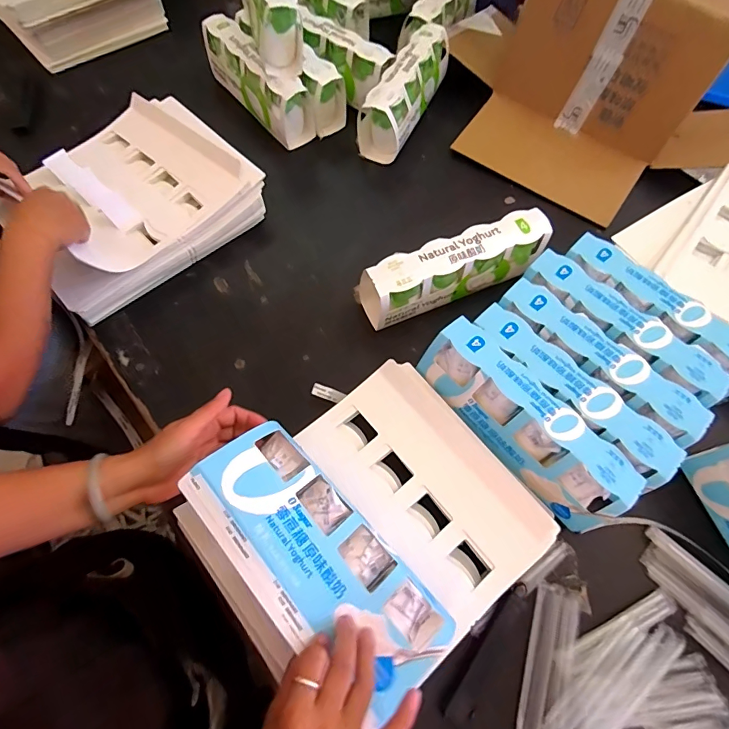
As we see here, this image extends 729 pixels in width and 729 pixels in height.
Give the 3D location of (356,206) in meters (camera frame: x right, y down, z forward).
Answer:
(-0.014, -0.278, 0.743)

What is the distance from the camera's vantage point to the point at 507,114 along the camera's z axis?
0.80m

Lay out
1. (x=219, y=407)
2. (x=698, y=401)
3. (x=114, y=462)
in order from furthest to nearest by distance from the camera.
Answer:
(x=698, y=401) > (x=219, y=407) > (x=114, y=462)

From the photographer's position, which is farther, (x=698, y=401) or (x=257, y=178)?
(x=257, y=178)

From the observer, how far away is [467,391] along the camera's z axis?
51.1 cm

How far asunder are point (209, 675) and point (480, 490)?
37.7 cm

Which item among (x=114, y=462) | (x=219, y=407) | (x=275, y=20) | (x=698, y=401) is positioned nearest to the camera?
(x=114, y=462)

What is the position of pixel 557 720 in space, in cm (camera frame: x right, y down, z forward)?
(19.1, 35.2, 41.8)

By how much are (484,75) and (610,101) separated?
0.23 m

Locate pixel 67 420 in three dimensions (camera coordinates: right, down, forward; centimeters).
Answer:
(-44.1, 8.3, 62.8)

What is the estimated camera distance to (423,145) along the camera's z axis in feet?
2.62

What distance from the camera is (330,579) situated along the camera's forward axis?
385 mm

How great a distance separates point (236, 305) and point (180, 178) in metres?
0.22

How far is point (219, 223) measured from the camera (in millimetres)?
639

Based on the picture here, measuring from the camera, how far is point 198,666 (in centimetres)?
47.5

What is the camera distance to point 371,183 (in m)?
0.77

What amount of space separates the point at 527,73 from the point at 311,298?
1.899ft

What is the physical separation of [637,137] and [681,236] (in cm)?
23.5

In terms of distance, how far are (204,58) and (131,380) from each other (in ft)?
2.17

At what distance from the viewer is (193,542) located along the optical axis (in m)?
0.44

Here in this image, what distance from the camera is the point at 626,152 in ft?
2.48

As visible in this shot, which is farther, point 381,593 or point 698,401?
point 698,401
